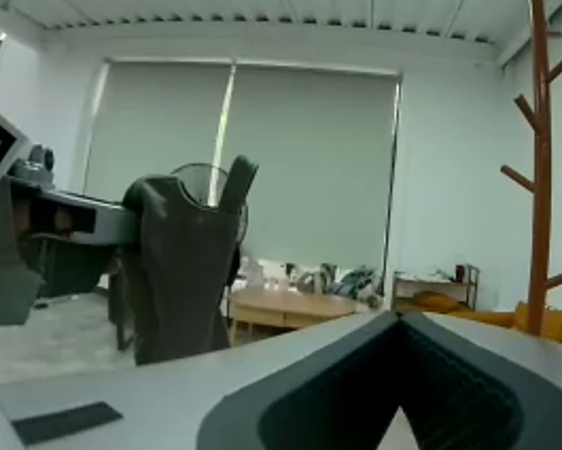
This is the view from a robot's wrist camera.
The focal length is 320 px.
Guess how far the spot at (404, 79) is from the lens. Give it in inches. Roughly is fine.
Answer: 98 in
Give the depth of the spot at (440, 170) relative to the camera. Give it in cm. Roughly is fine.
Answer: 242 cm
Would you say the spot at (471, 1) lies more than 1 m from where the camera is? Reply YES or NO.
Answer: YES
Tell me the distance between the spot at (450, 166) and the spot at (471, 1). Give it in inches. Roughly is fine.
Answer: 55 in
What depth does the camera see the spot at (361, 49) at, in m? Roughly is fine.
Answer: 2.57 m
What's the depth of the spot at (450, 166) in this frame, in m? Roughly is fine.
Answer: 2.39 m
